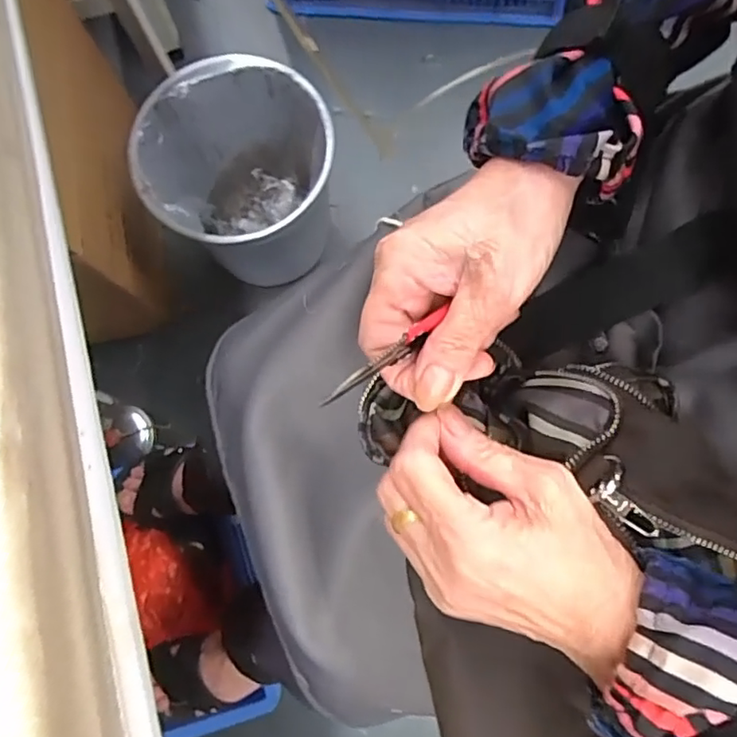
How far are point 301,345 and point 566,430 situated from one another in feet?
0.530

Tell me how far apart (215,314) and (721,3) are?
823 millimetres

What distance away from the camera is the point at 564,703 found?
288mm

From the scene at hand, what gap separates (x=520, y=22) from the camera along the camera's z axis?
92.4cm

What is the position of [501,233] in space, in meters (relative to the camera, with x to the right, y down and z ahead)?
(0.050, -0.051, 0.222)

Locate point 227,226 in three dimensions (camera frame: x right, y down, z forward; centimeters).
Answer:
(-22.2, -22.4, 93.2)

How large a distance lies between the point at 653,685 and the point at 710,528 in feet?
0.268

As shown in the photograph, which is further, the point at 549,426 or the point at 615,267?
the point at 615,267

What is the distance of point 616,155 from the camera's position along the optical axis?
0.730 ft

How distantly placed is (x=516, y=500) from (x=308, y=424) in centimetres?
15.5

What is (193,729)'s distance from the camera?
69.8cm

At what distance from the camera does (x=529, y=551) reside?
0.688 feet

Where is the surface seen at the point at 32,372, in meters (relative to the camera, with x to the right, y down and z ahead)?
(-0.150, 0.002, 0.264)

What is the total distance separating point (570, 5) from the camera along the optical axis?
0.252 meters

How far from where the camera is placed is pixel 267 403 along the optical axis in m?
0.349

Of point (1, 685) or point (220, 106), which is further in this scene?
point (220, 106)

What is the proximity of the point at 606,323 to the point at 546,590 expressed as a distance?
163 millimetres

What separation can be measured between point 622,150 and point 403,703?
0.310 meters

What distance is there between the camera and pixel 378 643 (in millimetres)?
349

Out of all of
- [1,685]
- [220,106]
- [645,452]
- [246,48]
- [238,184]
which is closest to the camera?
[1,685]

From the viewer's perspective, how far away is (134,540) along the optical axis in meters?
0.707

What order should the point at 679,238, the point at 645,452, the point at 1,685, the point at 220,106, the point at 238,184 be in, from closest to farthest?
1. the point at 1,685
2. the point at 645,452
3. the point at 679,238
4. the point at 220,106
5. the point at 238,184

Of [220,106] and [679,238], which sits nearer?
[679,238]
